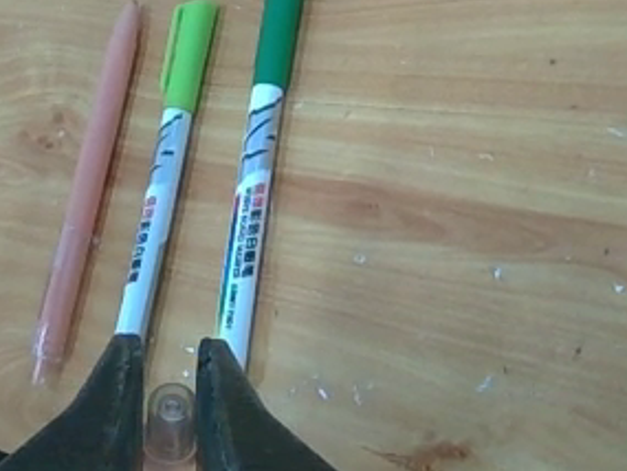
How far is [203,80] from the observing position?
0.978 ft

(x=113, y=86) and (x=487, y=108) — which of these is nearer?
(x=487, y=108)

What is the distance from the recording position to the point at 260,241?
0.264m

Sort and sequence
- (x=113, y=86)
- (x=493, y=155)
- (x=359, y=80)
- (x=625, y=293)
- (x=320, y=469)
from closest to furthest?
(x=320, y=469) < (x=625, y=293) < (x=493, y=155) < (x=359, y=80) < (x=113, y=86)

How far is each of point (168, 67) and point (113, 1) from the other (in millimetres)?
59

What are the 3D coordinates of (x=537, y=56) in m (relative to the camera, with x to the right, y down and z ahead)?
(0.060, -0.049, 0.246)

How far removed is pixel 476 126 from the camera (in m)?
0.248

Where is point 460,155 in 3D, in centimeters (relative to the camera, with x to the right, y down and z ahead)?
(4.0, -2.2, 24.8)

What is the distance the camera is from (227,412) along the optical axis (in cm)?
10.6

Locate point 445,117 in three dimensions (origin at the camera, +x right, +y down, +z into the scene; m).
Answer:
(0.037, -0.034, 0.253)

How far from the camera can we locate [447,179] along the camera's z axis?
248 millimetres

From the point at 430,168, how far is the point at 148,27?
0.130 m

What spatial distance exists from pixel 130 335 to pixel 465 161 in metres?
0.121

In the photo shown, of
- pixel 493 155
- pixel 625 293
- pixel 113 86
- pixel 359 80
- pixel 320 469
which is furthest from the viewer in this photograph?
pixel 113 86

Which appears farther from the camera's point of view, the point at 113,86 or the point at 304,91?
the point at 113,86

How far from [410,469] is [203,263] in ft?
0.307

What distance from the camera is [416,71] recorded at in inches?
10.29

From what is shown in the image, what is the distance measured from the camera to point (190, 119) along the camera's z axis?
11.47 inches

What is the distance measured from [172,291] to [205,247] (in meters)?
0.019

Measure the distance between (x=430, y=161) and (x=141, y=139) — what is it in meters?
0.109

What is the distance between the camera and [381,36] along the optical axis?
270 millimetres

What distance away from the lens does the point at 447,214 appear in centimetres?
24.5

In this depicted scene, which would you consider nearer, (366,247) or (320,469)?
(320,469)
